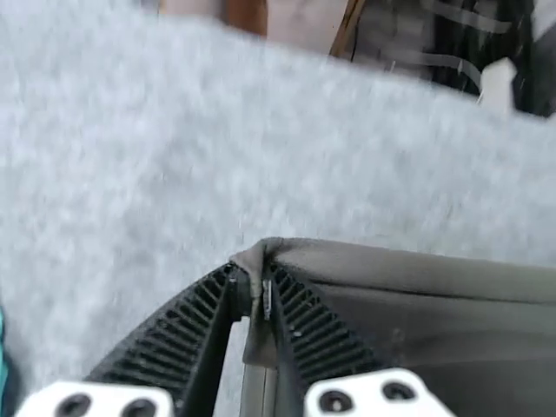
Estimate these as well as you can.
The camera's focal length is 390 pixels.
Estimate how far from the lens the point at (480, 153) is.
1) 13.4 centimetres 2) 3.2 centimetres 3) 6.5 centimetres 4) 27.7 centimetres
4) 27.7 centimetres

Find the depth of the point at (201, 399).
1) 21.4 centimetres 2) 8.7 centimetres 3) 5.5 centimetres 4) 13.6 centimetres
2) 8.7 centimetres

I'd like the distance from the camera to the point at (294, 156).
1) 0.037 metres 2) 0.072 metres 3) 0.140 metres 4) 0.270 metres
4) 0.270 metres

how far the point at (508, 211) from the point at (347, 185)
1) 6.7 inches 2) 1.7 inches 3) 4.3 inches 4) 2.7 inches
3) 4.3 inches

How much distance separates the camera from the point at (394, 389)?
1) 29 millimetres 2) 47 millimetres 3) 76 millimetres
3) 76 millimetres

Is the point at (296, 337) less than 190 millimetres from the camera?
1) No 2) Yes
2) Yes

